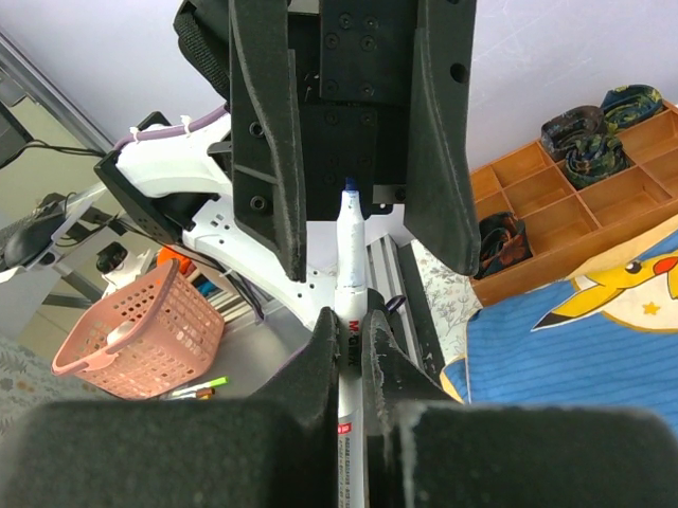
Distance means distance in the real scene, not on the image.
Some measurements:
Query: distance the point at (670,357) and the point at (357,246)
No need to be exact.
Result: 45 cm
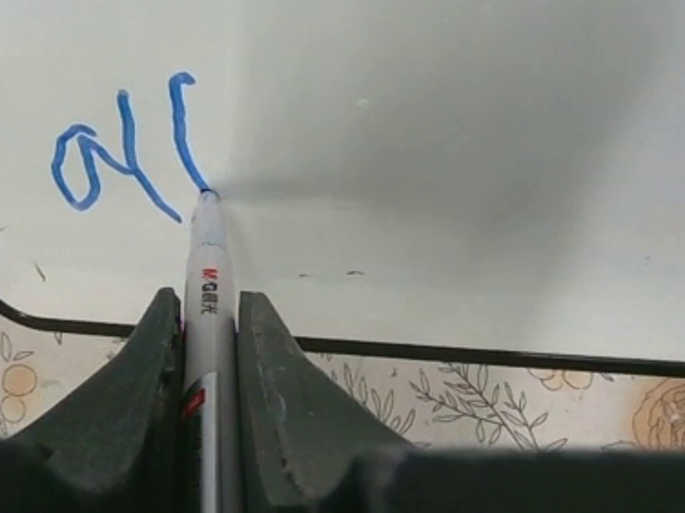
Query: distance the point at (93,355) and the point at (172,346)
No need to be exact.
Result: 16 cm
